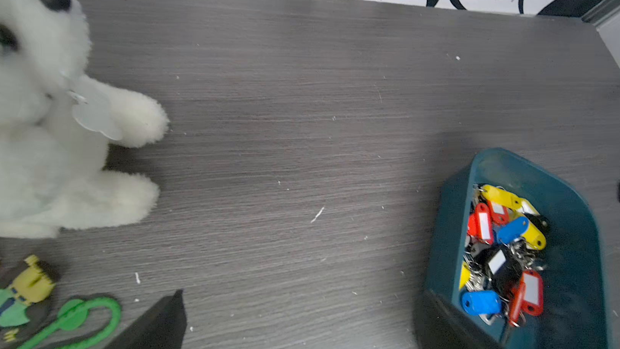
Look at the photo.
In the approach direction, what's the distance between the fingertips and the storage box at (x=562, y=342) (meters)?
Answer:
0.098
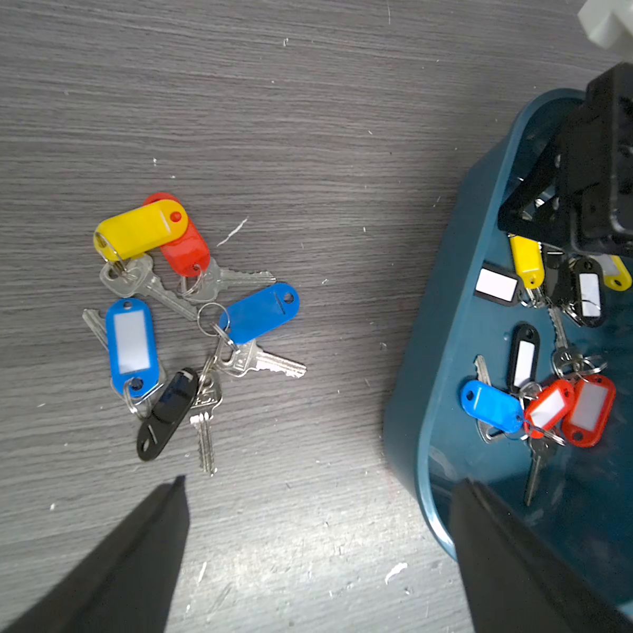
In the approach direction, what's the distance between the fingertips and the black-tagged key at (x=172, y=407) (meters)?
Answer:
0.076
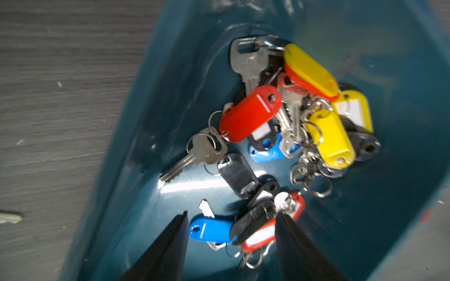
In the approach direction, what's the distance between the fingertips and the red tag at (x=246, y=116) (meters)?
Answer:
0.035
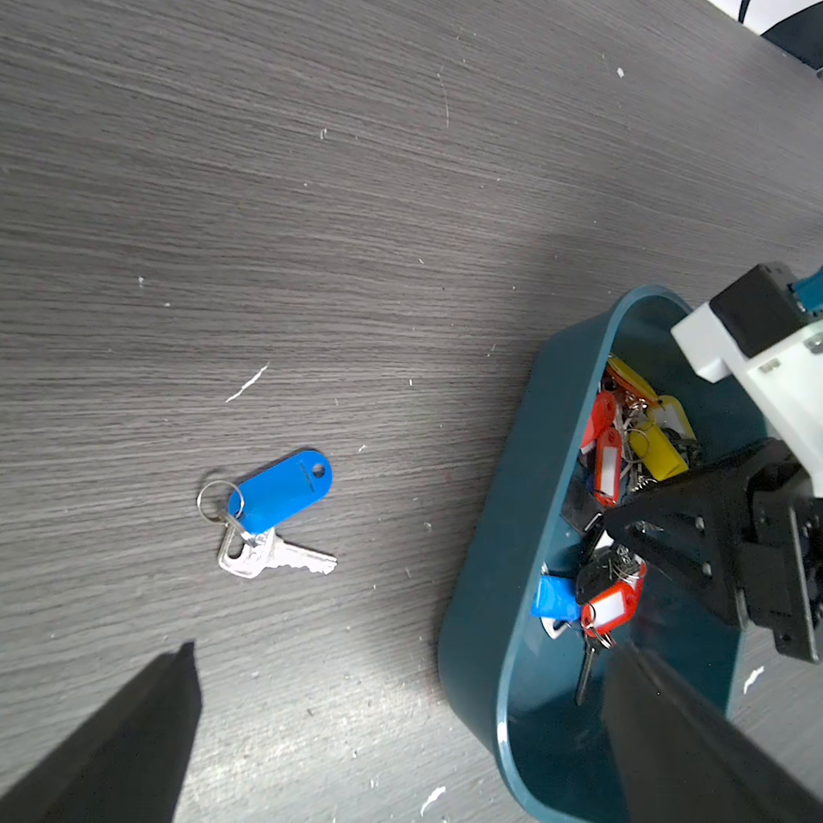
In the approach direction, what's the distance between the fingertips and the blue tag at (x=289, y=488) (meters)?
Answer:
0.114
